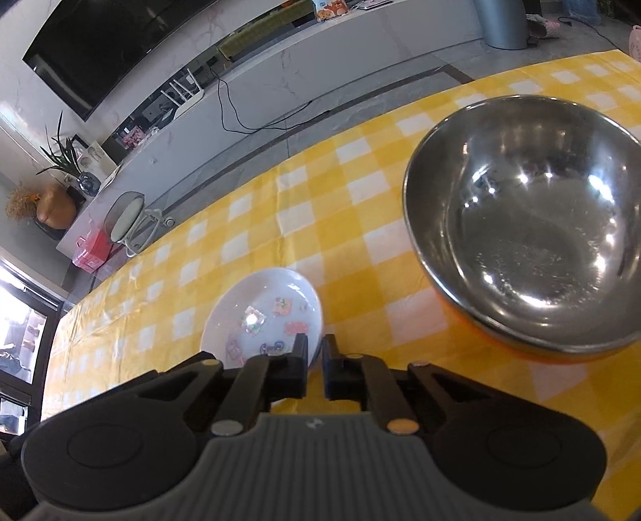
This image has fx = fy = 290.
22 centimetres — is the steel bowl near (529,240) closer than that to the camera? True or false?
true

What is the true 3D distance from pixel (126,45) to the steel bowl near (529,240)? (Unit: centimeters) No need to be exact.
168 centimetres

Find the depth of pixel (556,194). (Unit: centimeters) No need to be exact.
10 centimetres

